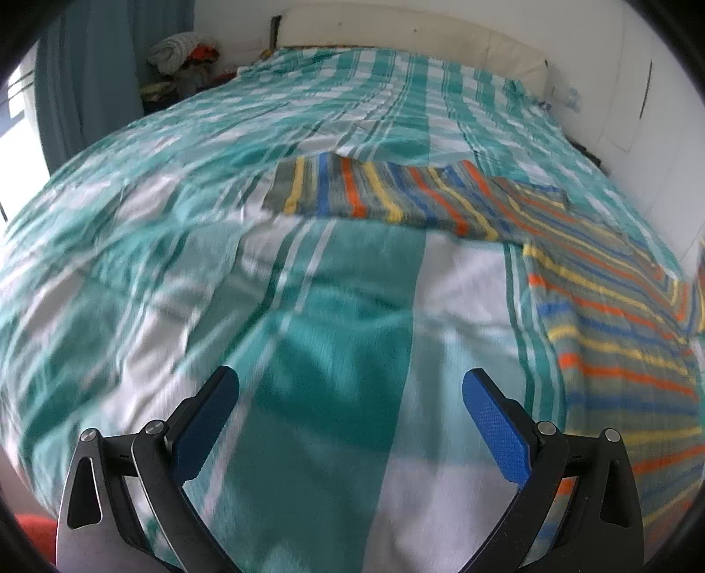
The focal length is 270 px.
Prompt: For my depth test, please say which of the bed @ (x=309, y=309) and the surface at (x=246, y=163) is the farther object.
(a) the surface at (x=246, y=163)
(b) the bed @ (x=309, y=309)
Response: a

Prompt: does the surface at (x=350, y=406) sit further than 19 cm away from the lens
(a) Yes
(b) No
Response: b

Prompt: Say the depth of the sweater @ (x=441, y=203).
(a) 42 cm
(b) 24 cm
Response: b

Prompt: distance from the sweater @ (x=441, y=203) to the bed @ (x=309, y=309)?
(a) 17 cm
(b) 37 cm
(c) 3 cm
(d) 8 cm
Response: a

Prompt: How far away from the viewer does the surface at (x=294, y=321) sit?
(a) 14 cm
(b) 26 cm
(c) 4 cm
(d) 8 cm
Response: a

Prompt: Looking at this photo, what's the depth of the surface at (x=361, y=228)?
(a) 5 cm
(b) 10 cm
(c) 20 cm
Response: c

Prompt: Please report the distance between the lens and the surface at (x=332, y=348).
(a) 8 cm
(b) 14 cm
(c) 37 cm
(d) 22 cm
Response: b

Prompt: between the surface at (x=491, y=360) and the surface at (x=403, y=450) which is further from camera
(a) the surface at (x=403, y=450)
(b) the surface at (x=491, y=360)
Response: b

